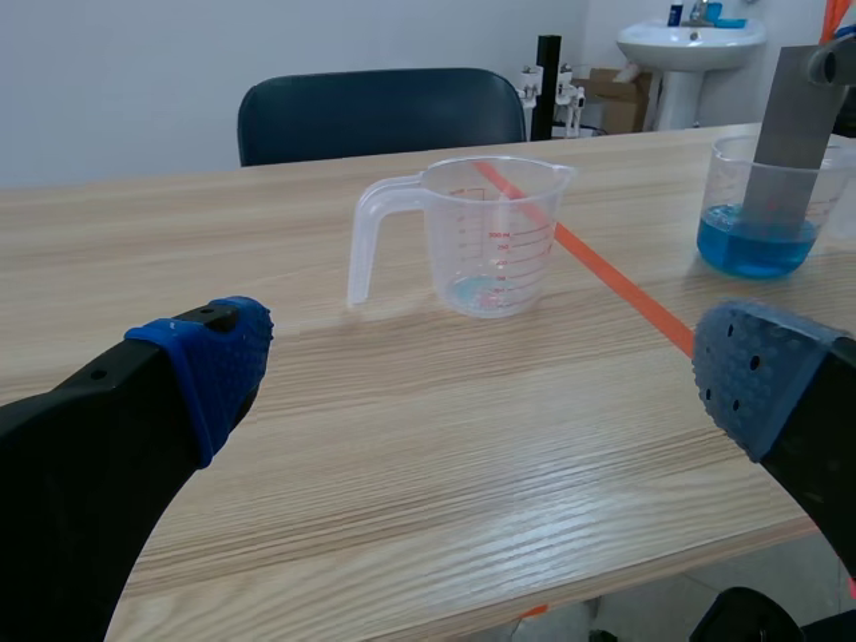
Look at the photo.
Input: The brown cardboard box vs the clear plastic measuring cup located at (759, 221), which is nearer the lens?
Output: clear plastic measuring cup
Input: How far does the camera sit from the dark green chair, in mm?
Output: 754
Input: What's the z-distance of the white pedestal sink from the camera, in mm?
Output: 2133
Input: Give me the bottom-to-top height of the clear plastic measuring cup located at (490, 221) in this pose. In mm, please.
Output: 87
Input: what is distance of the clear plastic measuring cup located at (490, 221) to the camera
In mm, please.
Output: 295
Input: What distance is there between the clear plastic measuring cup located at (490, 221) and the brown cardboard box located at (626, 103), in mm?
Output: 2536
